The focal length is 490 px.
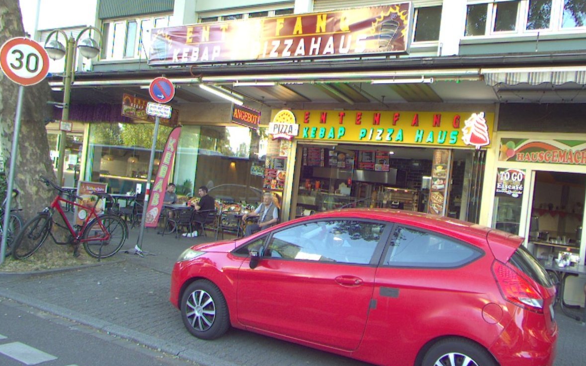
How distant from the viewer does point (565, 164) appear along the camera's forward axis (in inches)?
333

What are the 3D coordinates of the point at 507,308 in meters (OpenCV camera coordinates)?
(1.60, 0.90, 3.57)

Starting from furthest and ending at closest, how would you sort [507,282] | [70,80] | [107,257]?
[70,80] > [107,257] > [507,282]

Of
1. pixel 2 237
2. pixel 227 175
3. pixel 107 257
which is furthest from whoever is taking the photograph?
pixel 227 175

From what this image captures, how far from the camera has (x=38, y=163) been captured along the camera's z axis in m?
7.26

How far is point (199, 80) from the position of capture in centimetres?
1010

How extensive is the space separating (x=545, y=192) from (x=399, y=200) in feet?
14.3

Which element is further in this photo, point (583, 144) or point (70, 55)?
point (70, 55)

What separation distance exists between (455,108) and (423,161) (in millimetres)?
6308

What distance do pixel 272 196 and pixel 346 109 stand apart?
249cm

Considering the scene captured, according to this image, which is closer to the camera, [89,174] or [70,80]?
[70,80]

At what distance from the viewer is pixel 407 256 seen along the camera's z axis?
466 cm

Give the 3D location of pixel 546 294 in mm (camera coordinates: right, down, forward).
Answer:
(1939, 824, 3670)

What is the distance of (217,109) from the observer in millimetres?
12621

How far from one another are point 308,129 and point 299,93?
0.89 m

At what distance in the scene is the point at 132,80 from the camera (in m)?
11.2

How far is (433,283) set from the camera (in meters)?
3.83

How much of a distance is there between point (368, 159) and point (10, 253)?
9449 mm

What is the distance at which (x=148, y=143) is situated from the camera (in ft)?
71.5

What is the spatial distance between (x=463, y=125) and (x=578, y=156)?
2026 mm

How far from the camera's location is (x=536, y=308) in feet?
12.0

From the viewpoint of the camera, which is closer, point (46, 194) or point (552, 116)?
point (46, 194)

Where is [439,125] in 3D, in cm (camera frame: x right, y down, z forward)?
(287, -108, 954)
